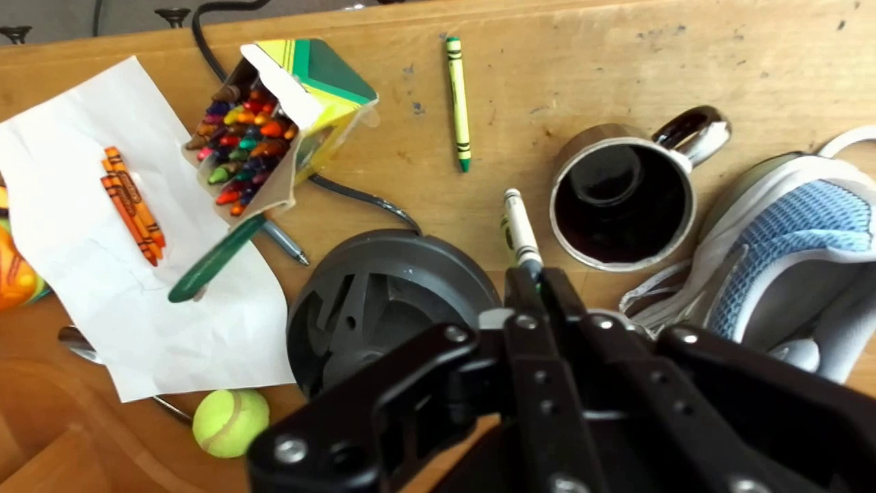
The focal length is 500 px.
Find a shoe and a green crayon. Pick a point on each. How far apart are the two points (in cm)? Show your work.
Shoe: pixel (780, 313), depth ≈ 32.1 cm
Green crayon: pixel (454, 46), depth ≈ 32.3 cm
Offset in the image plane ≈ 26.9 cm
Depth offset = 32.3 - 32.1 = 0.2 cm
Total distance = √(offset in the image plane² + depth offset²) = √(26.9² + 0.2²) = 26.9 cm
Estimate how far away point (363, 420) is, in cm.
9.1
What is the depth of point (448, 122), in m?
0.351
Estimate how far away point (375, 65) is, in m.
0.345
